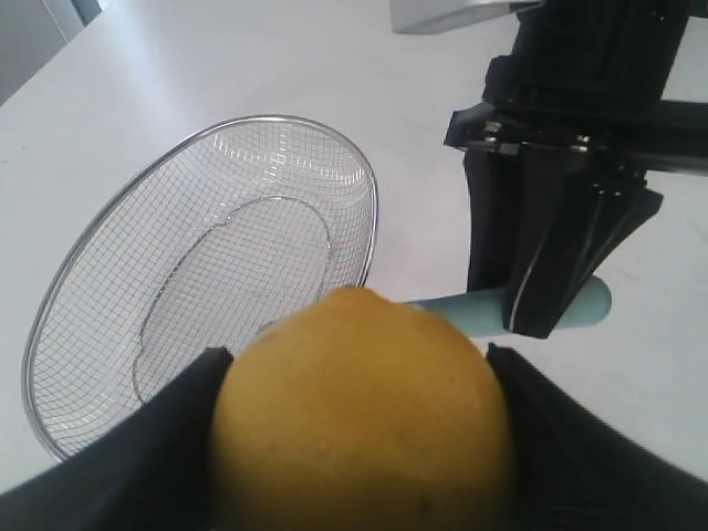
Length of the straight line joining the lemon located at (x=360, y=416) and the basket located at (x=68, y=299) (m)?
0.377
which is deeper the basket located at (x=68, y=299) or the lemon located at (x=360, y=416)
basket
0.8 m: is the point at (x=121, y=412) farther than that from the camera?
no
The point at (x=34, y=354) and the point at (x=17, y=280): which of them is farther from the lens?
point at (x=17, y=280)
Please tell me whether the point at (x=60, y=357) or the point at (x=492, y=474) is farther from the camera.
point at (x=60, y=357)
